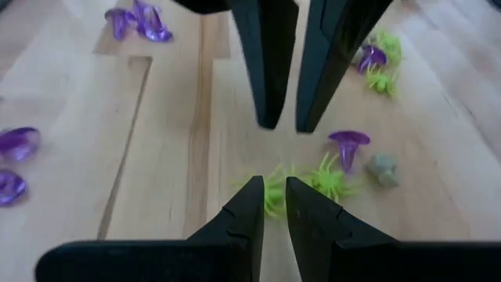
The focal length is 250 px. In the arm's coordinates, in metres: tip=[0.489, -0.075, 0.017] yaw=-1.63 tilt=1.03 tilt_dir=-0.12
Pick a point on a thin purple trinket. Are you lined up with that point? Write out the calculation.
Thin purple trinket: pixel (350, 138)
Where the gripper would land if lowered vertically: (269, 205)
Error right in the image ~ 0.048 m
Error up in the image ~ 0.041 m
Image right, in the arm's axes = (cos(yaw), sin(yaw)) = (cos(-1.63), sin(-1.63)) = (-0.059, -0.998)
Image up, in the arm's axes = (-sin(yaw), cos(yaw)) = (0.998, -0.059)
Move = error right * image right + error up * image up = 0.048 * (-0.059, -0.998) + 0.041 * (0.998, -0.059) = (0.038, -0.050) m
New position = tip + move = (0.489, -0.075) + (0.038, -0.050) = (0.527, -0.125) m
Length of the move = sqrt(0.038**2 + (-0.050)**2) = 0.063 m
Lined up (within 0.02 m)? 0.063 >= 0.02, so no
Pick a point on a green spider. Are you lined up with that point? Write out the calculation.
Green spider: pixel (381, 81)
Where the gripper would land if lowered vertically: (269, 205)
Error right in the image ~ 0.086 m
Error up in the image ~ 0.097 m
Image right, in the arm's axes = (cos(yaw), sin(yaw)) = (cos(-1.63), sin(-1.63)) = (-0.059, -0.998)
Image up, in the arm's axes = (-sin(yaw), cos(yaw)) = (0.998, -0.059)
Move = error right * image right + error up * image up = 0.086 * (-0.059, -0.998) + 0.097 * (0.998, -0.059) = (0.092, -0.092) m
New position = tip + move = (0.489, -0.075) + (0.092, -0.092) = (0.581, -0.167) m
Length of the move = sqrt(0.092**2 + (-0.092)**2) = 0.130 m
Lined up (within 0.02 m)? 0.130 >= 0.02, so no
